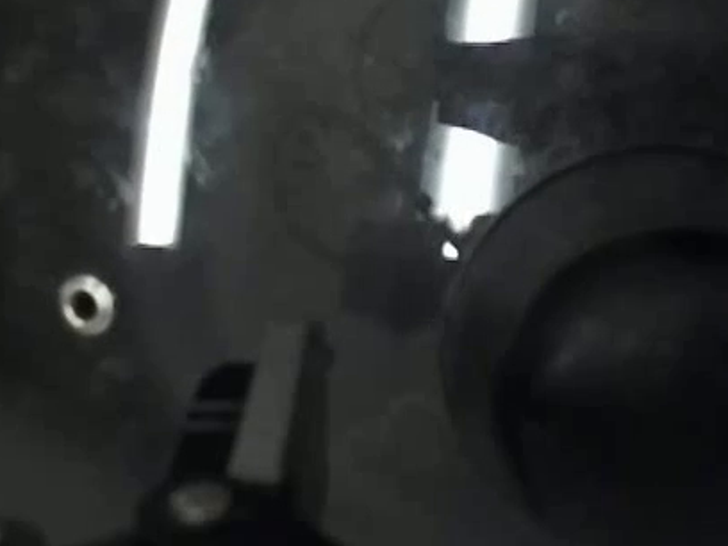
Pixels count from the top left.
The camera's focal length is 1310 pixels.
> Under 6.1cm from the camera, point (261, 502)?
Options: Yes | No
No
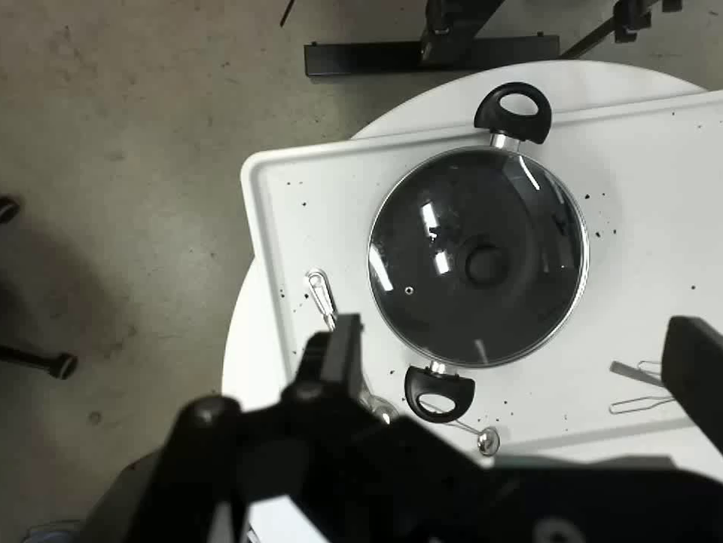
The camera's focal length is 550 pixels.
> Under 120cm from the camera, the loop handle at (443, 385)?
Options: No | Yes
Yes
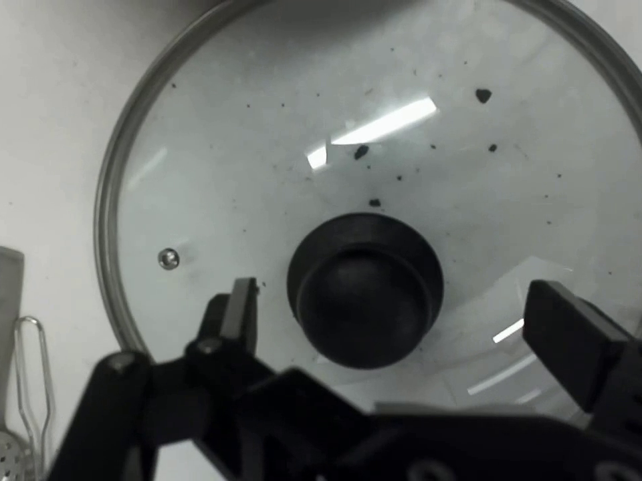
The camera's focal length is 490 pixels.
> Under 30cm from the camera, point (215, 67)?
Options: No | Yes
Yes
